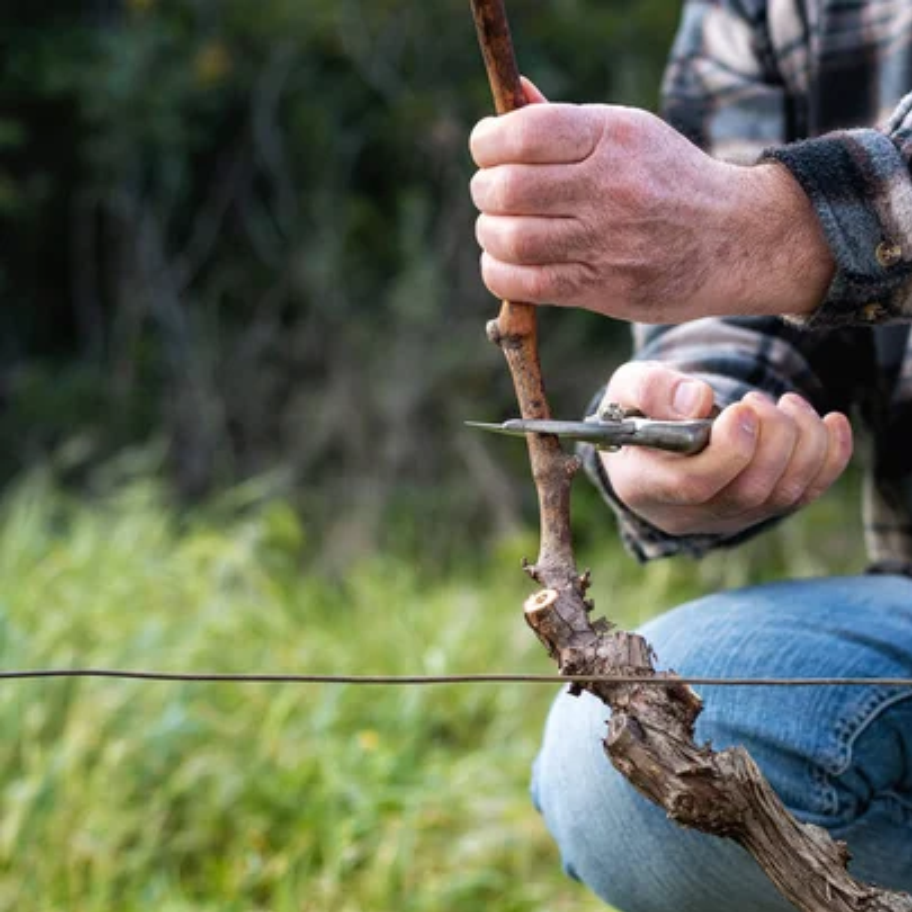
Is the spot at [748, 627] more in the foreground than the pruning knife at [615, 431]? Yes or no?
no
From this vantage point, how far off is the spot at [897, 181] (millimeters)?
Around 1249 millimeters.
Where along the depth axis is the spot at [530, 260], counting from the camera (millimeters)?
1206 millimeters from the camera.
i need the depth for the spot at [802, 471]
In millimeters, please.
Roughly 1353 millimeters.
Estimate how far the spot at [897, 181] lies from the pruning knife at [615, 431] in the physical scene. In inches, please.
Approximately 7.6 inches.
